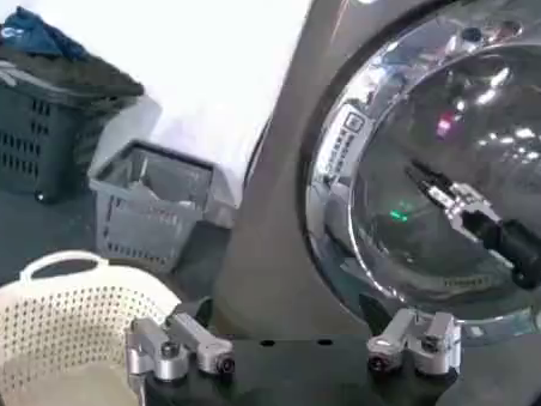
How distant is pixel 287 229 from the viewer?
0.642m

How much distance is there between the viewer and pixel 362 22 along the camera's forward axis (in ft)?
1.714

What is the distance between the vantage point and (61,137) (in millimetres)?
1014

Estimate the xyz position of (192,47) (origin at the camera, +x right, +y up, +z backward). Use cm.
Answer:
(-23.1, 46.0, -117.2)

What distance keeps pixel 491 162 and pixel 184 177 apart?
906mm

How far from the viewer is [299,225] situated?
2.079ft

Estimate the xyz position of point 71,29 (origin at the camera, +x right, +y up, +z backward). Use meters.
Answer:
(-0.578, 0.504, -1.147)

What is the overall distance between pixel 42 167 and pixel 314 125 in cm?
82.4

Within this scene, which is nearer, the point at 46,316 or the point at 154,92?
the point at 46,316

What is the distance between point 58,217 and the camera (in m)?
1.088

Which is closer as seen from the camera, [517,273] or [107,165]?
[517,273]

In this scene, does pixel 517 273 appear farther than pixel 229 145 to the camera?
No

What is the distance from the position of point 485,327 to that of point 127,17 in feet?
3.842

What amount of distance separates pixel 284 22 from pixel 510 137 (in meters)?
0.763

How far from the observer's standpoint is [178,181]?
1.281m

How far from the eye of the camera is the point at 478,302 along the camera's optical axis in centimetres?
66.8

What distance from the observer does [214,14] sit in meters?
1.139
